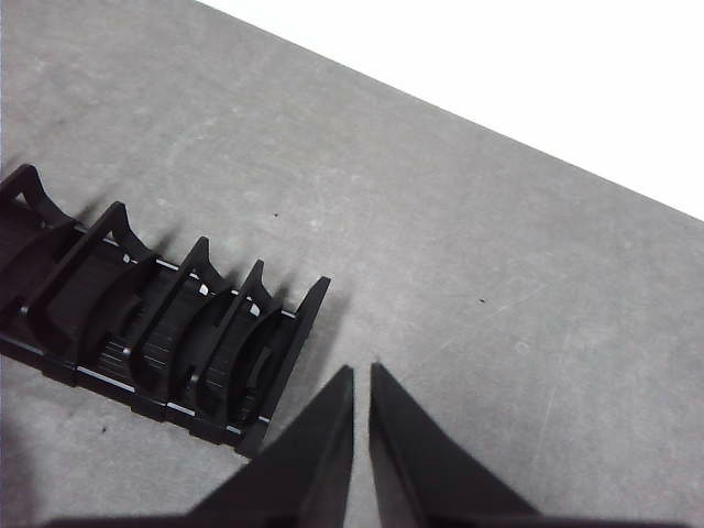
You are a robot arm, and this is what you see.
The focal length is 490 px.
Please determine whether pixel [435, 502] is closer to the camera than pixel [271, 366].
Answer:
yep
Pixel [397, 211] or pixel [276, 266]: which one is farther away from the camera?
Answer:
pixel [397, 211]
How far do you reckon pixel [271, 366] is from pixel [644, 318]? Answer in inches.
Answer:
16.8 inches
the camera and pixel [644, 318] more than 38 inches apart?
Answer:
nope
